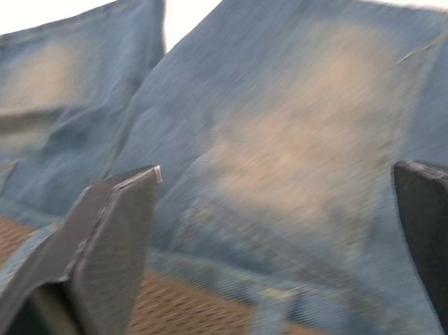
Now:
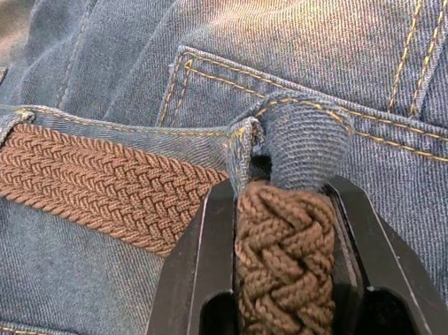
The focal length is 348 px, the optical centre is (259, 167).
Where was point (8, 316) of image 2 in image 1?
out of view
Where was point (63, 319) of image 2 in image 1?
out of view
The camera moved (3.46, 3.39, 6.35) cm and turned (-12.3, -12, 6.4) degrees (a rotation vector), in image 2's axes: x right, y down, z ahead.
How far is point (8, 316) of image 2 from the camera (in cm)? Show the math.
In image 1: out of view, so can't triangulate
Depth by eye ~ 10.9 cm
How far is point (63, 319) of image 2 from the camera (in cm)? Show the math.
In image 1: out of view, so can't triangulate
Depth by eye ~ 10.5 cm
